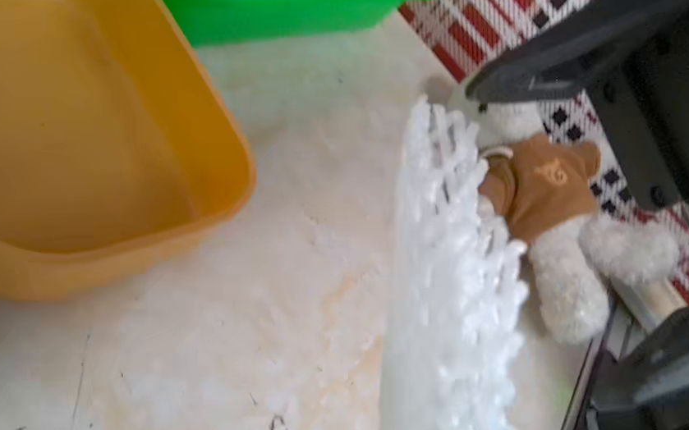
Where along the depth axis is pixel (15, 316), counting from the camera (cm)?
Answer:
34.7 centimetres.
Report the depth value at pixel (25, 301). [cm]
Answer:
35.2 centimetres.
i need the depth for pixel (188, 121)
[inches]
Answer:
16.8 inches.
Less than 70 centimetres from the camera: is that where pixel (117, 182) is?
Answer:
Yes.
